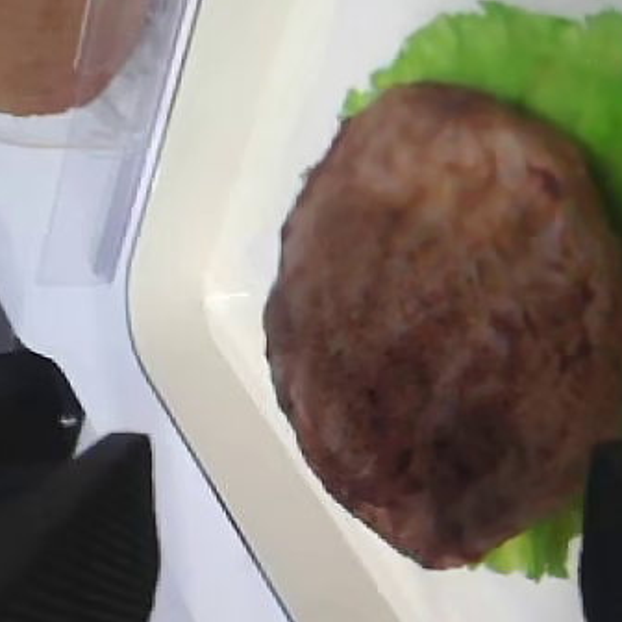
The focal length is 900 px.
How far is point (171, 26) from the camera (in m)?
0.320
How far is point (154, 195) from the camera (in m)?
0.291
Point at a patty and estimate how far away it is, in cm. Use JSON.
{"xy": [448, 324], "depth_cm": 17.0}
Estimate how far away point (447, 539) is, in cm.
17.3
